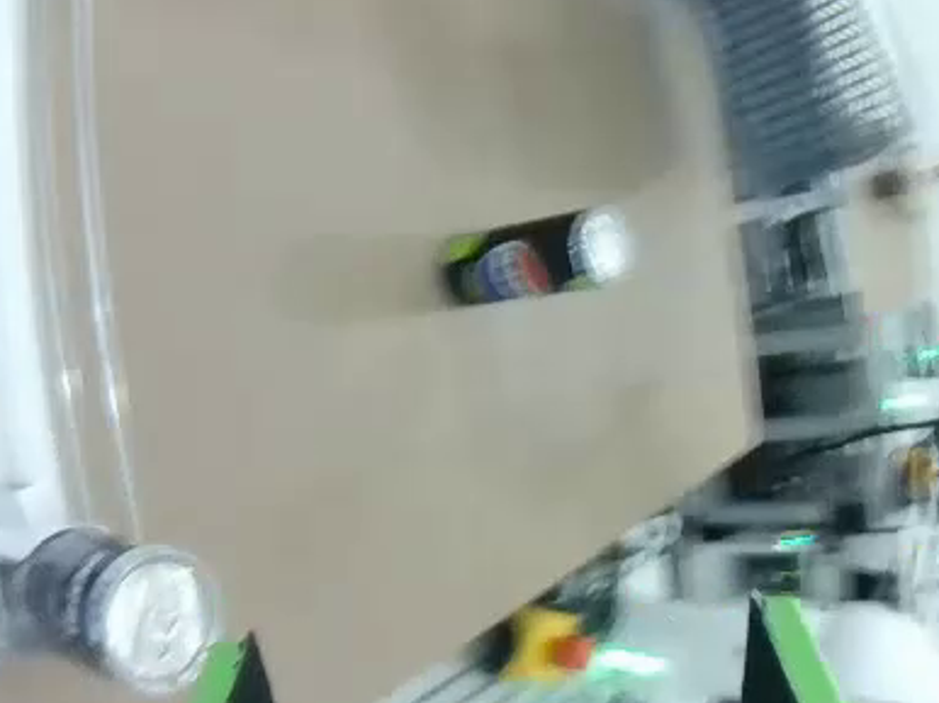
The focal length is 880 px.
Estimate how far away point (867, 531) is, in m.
2.883
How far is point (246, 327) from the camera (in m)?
0.527
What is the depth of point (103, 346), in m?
0.447
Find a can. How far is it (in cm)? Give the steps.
Pixel: (570, 251)
Endpoints: (530, 223), (541, 295)
Size in pixels = sqrt((541 - 530)^2 + (295 - 223)^2) = 73 px
Actual size ≈ 5.2 cm
Depth = focal length * actual size / size in pixels = 880 * 5.2 / 73 = 62.7 cm
